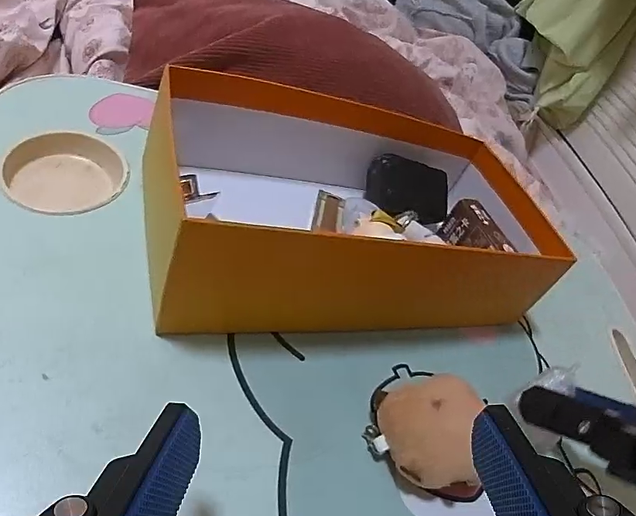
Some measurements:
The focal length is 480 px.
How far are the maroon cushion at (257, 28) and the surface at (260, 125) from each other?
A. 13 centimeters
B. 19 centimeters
A. 13 centimeters
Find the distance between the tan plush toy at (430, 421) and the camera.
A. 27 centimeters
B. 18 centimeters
B. 18 centimeters
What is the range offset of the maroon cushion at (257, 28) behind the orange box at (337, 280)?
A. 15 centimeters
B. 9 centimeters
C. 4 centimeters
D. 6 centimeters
A. 15 centimeters
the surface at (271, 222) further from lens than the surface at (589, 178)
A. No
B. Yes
A. No
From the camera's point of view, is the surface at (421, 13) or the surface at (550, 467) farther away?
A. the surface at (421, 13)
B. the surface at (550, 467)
A. the surface at (421, 13)
